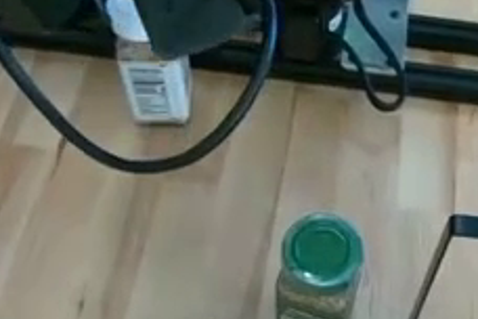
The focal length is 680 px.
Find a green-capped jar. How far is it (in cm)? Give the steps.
Pixel: (321, 244)
Edges: (279, 275), (357, 288)
Span in pixels = sqrt((357 - 279)**2 + (288 - 275)**2) = 79 px
Real span ~ 4.3 cm
Distance = focal length * real span / span in pixels = 680 * 4.3 / 79 = 37.0 cm
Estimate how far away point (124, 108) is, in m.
0.539
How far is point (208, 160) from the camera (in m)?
0.520
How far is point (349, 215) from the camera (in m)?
0.504
